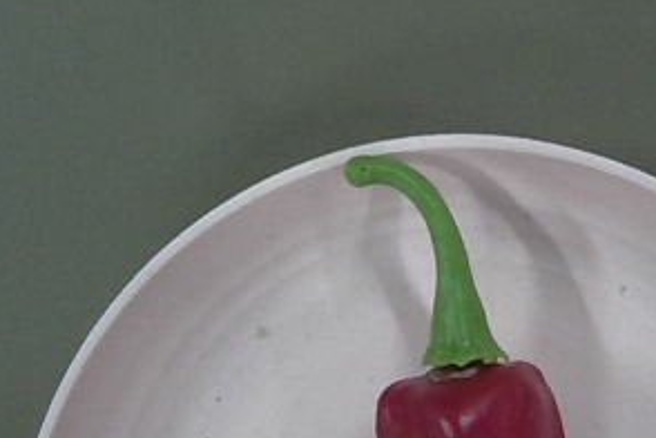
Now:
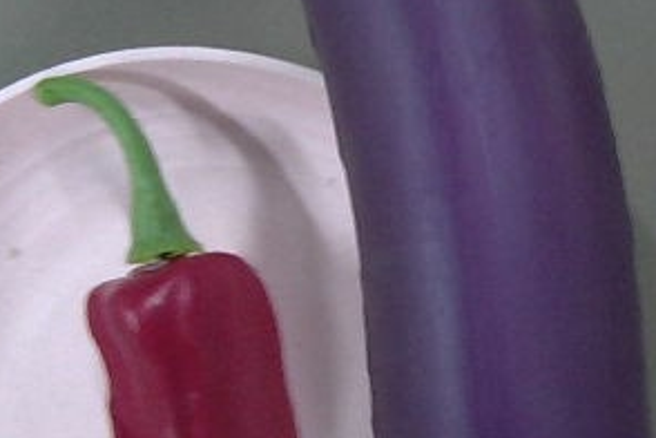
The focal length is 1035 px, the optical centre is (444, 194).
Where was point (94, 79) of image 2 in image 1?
[409, 162]
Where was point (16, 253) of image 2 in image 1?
[264, 333]
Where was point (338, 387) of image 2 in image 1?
out of view
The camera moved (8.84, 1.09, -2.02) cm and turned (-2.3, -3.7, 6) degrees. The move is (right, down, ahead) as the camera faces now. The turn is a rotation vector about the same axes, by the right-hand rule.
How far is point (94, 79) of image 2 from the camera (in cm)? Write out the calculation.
In image 1: (409, 162)
Lens distortion: small
Corrected for the turn = (409, 162) rotated by (2.3, 3.7, -6) degrees = (470, 121)
Parallax in x = 470 - 94 = 376 px
Pixels from centre = 470 - 444 = 26 px
Depth = (focal length * move right - pixels from centre * move ahead) / parallax = (1035 * 8.84 - 26 * (-2.02)) / 376 = (9149.4 - (-52.52)) / 376 = 9201.92 / 376 = 24.5 cm
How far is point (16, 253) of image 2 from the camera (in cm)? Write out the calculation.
In image 1: (264, 333)
Lens distortion: small
Corrected for the turn = (264, 333) rotated by (2.3, 3.7, -6) degrees = (346, 304)
Parallax in x = 346 - 16 = 330 px
Pixels from centre = 346 - 444 = -98 px
Depth = (focal length * move right - pixels from centre * move ahead) / parallax = (1035 * 8.84 - (-98) * (-2.02)) / 330 = (9149.4 - 197.96) / 330 = 8951.44 / 330 = 27.1 cm
